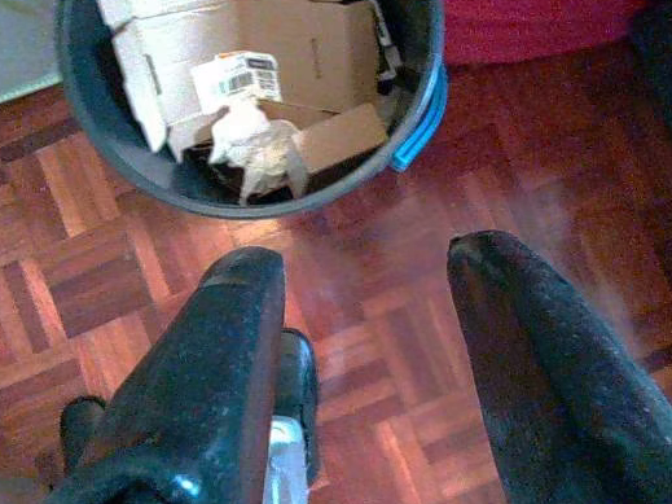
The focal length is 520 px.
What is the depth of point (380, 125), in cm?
40.8
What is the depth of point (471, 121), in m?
0.62
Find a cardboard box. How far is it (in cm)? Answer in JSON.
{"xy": [175, 21], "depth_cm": 41.9}
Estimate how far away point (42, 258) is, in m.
0.64
